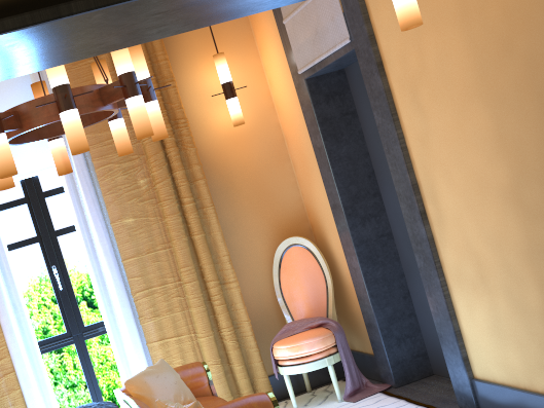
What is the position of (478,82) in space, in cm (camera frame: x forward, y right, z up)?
(434, 94, 55)

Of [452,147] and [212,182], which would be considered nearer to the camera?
[452,147]

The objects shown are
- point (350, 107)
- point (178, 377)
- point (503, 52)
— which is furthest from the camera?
point (350, 107)

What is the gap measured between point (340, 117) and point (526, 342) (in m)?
2.20

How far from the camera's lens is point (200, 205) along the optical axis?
6569mm

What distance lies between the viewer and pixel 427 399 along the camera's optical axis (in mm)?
5743

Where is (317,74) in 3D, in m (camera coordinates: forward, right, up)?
(6.08, 0.29, 0.84)

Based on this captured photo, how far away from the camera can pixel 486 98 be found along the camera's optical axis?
4.31 metres

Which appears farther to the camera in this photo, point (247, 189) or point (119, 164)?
point (247, 189)

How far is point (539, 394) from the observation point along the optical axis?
4.57 metres

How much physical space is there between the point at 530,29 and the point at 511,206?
0.87 m

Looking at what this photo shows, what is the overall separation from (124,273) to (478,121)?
9.81 feet

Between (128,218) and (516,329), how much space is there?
9.48ft

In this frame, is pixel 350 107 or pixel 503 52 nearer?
pixel 503 52

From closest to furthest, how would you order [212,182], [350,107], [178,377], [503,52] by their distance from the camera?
[503,52] < [178,377] < [350,107] < [212,182]

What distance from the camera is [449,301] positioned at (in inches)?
204

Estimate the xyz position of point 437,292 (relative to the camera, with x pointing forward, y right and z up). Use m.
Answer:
(5.22, 0.92, -0.50)

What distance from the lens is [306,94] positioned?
6195 mm

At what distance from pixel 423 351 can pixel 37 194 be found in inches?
117

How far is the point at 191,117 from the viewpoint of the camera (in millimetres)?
6745

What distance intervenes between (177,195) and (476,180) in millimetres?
2561

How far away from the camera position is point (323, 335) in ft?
20.3

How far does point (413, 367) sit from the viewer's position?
6.25m
